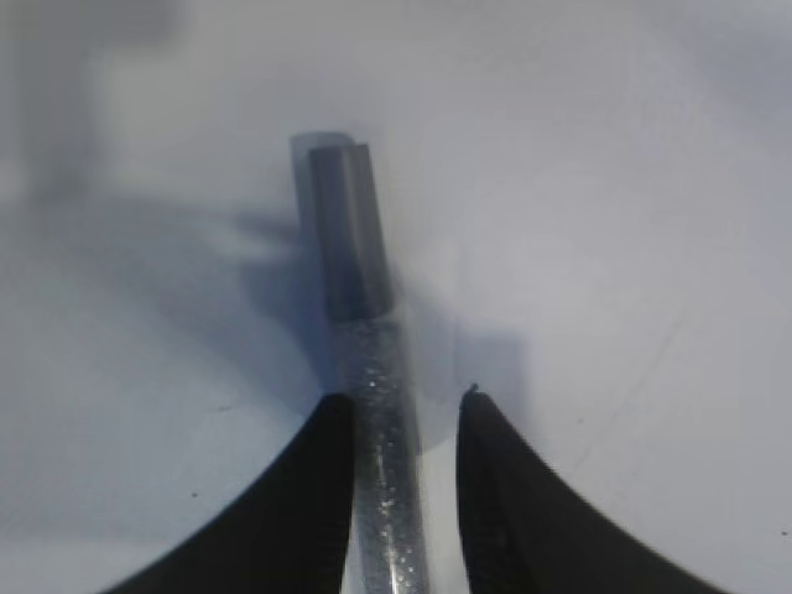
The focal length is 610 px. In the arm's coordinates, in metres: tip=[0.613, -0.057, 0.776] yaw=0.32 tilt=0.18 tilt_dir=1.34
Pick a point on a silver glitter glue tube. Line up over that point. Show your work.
Silver glitter glue tube: pixel (361, 312)
Spot straight below the gripper: (405, 424)
Offset right in the picture ~ -0.008 m
Offset up in the picture ~ 0.024 m
Picture right, in the arm's axes = (cos(yaw), sin(yaw)) = (cos(0.32), sin(0.32)) = (0.949, 0.315)
Picture up, in the arm's axes = (-sin(yaw), cos(yaw)) = (-0.315, 0.949)
Move = offset right * picture right + offset up * picture up = -0.008 * (0.949, 0.315) + 0.024 * (-0.315, 0.949) = (-0.015, 0.020) m
Goal = tip + move = (0.613, -0.057) + (-0.015, 0.020) = (0.598, -0.037) m
Distance to move = sqrt((-0.015)**2 + 0.020**2) = 0.025 m
Lined up before moving (within 0.02 m)? 0.025 >= 0.02, so no
